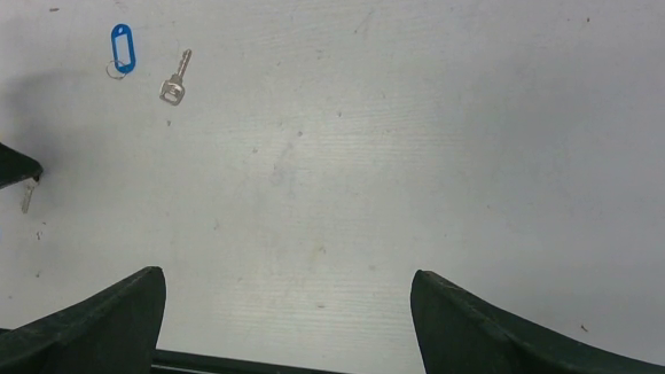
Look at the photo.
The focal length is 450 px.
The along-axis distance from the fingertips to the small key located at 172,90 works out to 11.3 in.
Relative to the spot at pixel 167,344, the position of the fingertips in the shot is higher.
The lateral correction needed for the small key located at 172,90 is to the left.
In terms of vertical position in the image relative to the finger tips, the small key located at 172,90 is further up.
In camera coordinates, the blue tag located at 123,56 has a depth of 17.4 in.
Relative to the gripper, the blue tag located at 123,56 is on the left.
